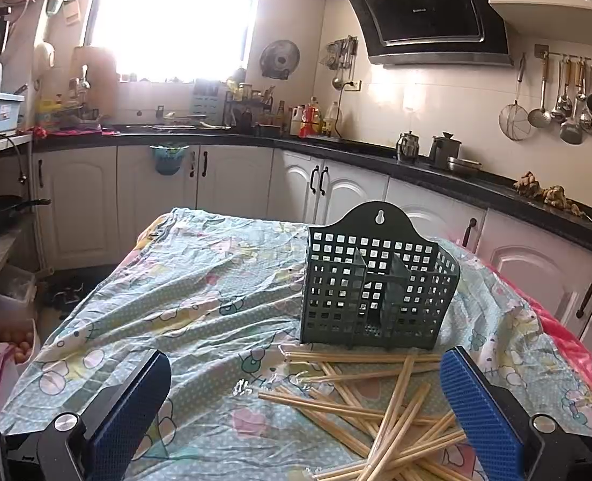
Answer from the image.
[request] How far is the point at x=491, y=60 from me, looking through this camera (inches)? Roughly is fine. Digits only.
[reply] 44
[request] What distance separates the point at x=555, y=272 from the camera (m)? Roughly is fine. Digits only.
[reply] 0.64
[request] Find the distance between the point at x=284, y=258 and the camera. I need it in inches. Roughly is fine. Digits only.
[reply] 24
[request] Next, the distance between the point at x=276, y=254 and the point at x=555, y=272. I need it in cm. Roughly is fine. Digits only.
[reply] 69
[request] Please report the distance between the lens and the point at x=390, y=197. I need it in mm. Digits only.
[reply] 1119
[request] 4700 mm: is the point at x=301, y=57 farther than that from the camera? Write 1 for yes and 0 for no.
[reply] 0
